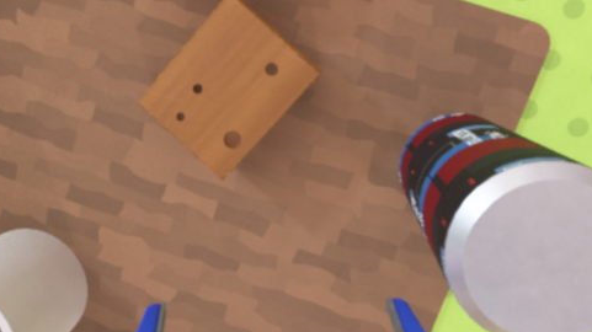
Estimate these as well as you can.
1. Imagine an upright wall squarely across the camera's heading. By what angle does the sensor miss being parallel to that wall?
roughly 79 degrees
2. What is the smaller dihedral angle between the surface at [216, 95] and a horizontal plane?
roughly 0 degrees
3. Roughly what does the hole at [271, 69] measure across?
roughly 0.6 cm
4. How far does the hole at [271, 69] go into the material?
roughly 0.5 cm
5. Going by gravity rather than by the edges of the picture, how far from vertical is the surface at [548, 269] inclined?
roughly 90 degrees
